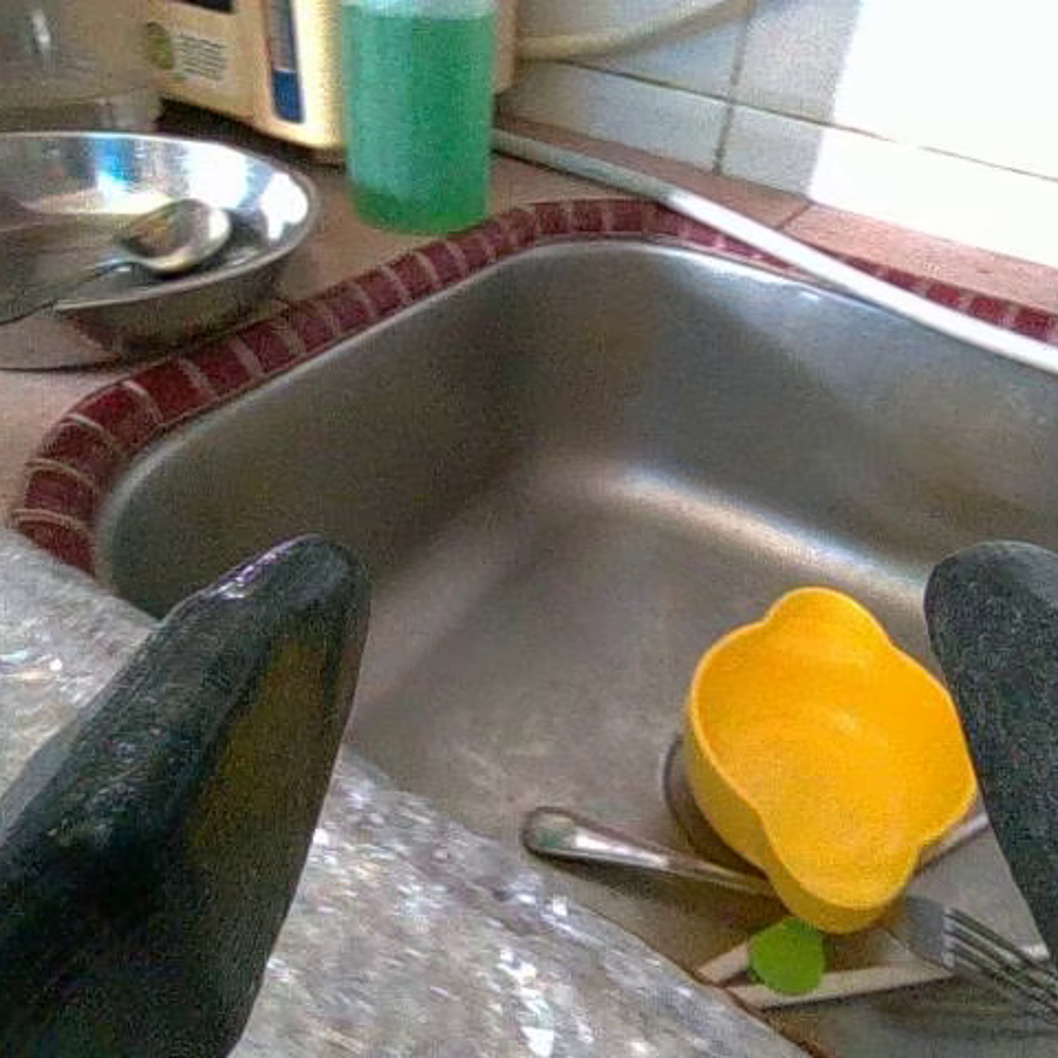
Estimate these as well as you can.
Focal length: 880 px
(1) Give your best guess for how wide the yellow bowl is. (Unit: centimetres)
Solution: 10
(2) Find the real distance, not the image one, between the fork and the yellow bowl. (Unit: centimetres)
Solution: 8
